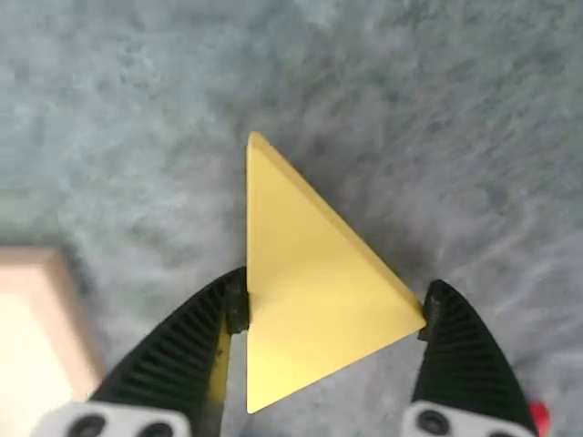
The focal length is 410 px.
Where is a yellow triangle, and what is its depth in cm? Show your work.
Position in the image: (329, 305)
Edges: (247, 272), (392, 272)
Apparent size = 392 − 247 = 145 px
Physical size ≈ 3.9 cm
Depth = focal length × physical size ÷ apparent size = 410 × 3.9 ÷ 145 = 11.0 cm
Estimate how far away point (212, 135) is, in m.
0.10
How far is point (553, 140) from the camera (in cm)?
10.2
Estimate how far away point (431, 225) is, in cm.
11.5
